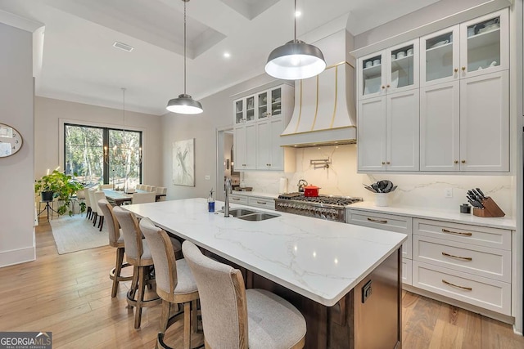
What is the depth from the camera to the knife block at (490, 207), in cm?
228.3
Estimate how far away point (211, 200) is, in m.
2.582
